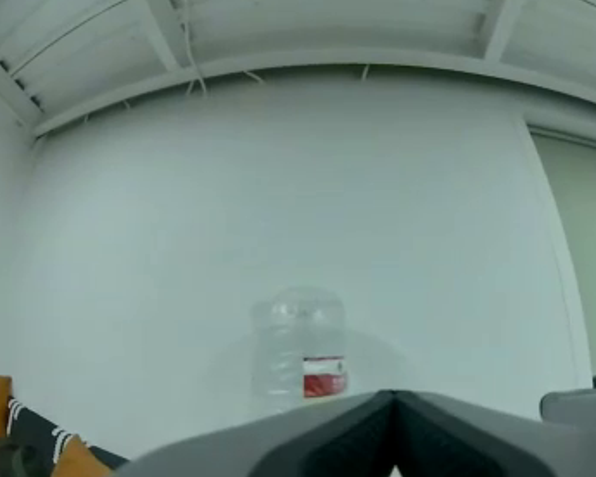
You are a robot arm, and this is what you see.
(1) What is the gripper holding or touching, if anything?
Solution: The gripper doesn't appear to be holding anything.
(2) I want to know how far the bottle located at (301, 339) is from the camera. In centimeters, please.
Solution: 63.3 centimeters
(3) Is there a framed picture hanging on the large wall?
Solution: No, there isn't.
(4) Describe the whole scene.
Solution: The view looks toward a large, plain white wall under a white ceiling with beams. A clear plastic container with a red and white label stands in front of the wall, behind a grey surface. Orange and black fabric items with white markings are partly visible in the lower left corner, and the dark gripper is at the bottom.
